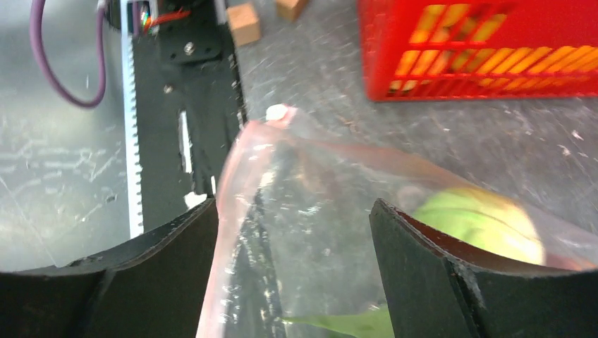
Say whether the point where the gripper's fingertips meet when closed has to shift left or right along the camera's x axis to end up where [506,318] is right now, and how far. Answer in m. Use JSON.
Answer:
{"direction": "right", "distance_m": 0.041}

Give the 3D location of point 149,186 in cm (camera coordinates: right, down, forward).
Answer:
(-15.2, 1.7, 31.3)

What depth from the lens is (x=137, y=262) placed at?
0.245ft

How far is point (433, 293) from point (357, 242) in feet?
0.737

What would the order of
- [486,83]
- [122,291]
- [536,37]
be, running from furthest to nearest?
[486,83] → [536,37] → [122,291]

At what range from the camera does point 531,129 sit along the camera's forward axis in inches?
13.10

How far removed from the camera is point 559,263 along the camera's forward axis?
11.65 inches

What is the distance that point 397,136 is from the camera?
1.084 ft

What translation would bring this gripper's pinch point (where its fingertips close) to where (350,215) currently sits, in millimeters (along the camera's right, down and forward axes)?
(55, 29, 159)

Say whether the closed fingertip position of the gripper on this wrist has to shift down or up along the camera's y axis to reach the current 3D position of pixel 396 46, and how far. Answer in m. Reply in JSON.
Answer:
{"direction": "up", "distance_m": 0.109}

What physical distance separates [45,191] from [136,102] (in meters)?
0.129

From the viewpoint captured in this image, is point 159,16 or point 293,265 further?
point 159,16

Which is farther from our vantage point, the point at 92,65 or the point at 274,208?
the point at 92,65

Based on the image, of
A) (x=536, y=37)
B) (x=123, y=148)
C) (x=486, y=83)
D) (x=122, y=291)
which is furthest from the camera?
(x=123, y=148)

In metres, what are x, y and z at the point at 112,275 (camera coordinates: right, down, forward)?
(-0.039, 0.022, 0.064)

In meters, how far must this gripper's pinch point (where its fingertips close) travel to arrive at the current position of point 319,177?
0.171

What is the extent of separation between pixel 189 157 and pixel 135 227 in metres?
0.087

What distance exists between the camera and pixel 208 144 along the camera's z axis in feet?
1.071

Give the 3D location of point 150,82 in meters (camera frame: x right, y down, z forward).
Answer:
(-0.167, -0.100, 0.344)

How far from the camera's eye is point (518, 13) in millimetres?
189

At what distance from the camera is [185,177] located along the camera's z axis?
316 millimetres

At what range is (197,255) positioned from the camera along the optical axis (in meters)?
0.115

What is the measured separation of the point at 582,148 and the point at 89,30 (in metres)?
0.578

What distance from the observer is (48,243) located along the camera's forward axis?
11.75 inches

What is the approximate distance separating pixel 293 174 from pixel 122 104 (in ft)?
0.682

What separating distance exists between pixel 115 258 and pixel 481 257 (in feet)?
0.310

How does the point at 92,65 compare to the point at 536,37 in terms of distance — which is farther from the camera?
the point at 92,65
